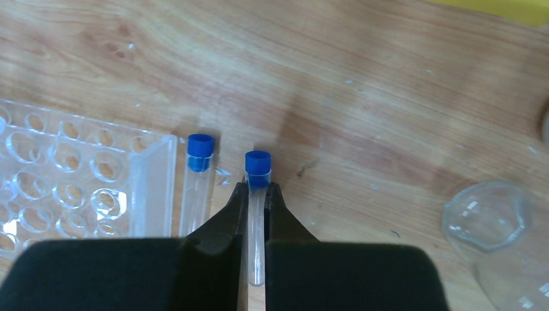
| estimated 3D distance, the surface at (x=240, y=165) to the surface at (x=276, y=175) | 2.0 cm |
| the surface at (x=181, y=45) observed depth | 13.0 cm |
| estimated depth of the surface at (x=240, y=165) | 14.9 cm |
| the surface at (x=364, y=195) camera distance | 14.8 cm |
